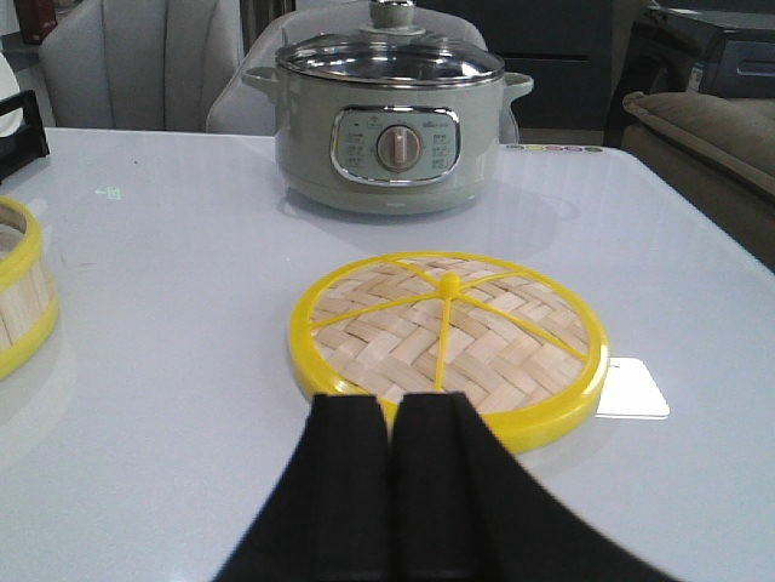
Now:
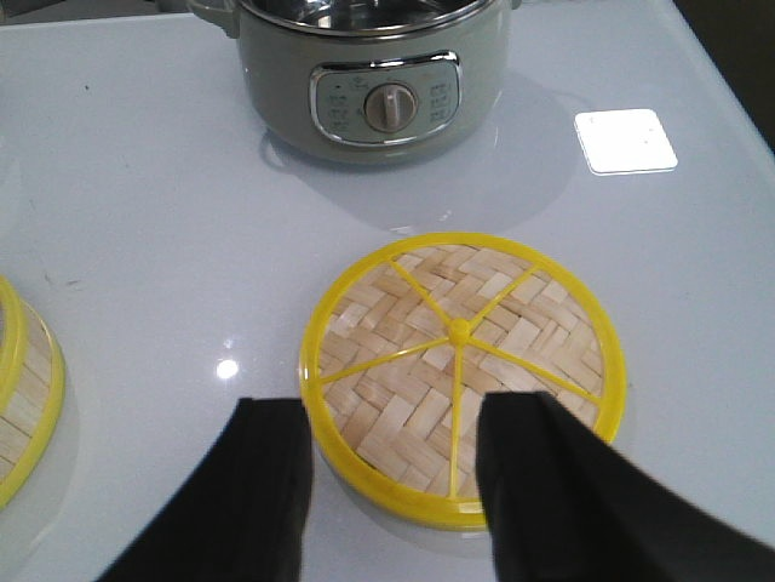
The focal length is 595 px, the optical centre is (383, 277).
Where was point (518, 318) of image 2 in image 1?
[505, 291]
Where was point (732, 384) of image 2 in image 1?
[718, 375]
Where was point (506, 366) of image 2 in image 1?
[493, 317]
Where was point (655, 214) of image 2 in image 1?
[633, 266]
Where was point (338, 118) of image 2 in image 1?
[353, 154]
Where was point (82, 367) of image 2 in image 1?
[77, 316]
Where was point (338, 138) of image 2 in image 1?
[351, 175]
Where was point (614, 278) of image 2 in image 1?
[597, 300]
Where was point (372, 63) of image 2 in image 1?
[386, 107]
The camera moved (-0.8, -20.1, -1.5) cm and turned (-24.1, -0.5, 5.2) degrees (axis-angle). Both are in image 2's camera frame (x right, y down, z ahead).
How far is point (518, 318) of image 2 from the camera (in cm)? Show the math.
In image 1: (505, 291)
Lens distortion: small
With the camera's turn undone = (505, 291) rotated by (24.1, 0.5, -5.2) degrees = (510, 15)
Shift in y = 15 − 318 = -303 px
Pixels from centre = 15 − 277 = -262 px
Depth = (focal length × move down − pixels from centre × move ahead) ÷ shift = (595 × (-20.1) − (-262) × (-1.5)) ÷ (-303) = (-11959.5 − 393) ÷ (-303) = -12352.5 ÷ (-303) = 40.8 cm
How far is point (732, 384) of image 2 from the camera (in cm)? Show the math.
In image 1: (718, 375)
Lens distortion: small
With the camera's turn undone = (718, 375) rotated by (24.1, 0.5, -5.2) degrees = (732, 88)
Shift in y = 88 − 384 = -296 px
Pixels from centre = 88 − 277 = -189 px
Depth = (focal length × move down − pixels from centre × move ahead) ÷ shift = (595 × (-20.1) − (-189) × (-1.5)) ÷ (-296) = (-11959.5 − 283.5) ÷ (-296) = -12243 ÷ (-296) = 41.4 cm
